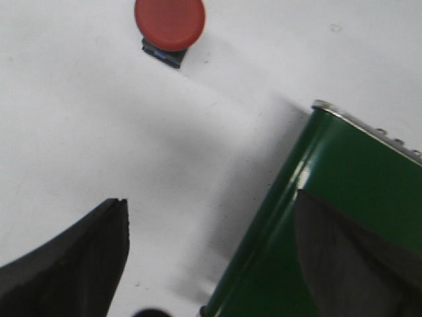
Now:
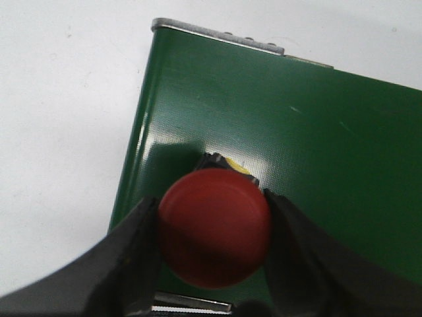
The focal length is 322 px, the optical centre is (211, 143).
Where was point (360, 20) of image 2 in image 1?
out of view
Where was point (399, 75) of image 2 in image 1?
out of view
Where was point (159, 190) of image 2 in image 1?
[279, 258]
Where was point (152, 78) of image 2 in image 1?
[304, 157]
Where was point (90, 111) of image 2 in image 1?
[205, 139]
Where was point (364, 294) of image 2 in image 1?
on the gripper
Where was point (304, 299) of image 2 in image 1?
on the gripper
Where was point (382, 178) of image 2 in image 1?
out of view
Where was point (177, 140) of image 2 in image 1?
hidden
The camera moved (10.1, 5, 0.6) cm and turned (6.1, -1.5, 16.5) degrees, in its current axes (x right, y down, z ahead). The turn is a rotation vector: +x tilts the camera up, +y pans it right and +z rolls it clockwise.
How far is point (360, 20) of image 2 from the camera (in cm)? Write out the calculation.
Same point in image 1: out of view, so can't triangulate
Depth by eye ~ 27.8 cm
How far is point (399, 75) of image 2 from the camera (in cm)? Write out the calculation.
Same point in image 1: out of view, so can't triangulate
Depth by eye ~ 27.9 cm
